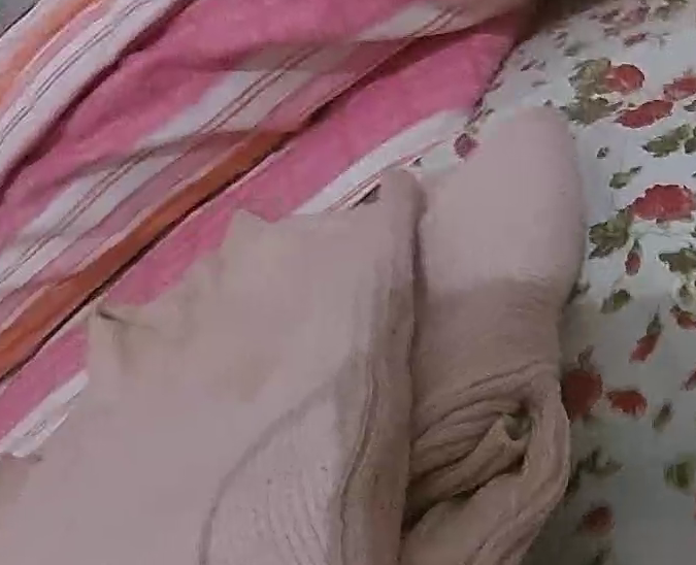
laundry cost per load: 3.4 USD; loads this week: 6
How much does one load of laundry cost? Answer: 3.4 USD per load
Please tell me the depth of point 58,312 as seen from the camera. Use cm. Roughly is fine. Number only. Answer: 47
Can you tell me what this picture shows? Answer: It shows folded beige, sock-like fabric items lying beside a striped cloth on a flower-printed fabric.
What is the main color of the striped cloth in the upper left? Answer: The striped cloth is mainly pink.
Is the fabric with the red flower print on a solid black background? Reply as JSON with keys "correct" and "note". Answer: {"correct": false, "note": "The red flowers are printed on a white or pale background, not black."}
So how far away from us is point 368,554 in this picture, in cm? Roughly is fine. Number only. Answer: 9
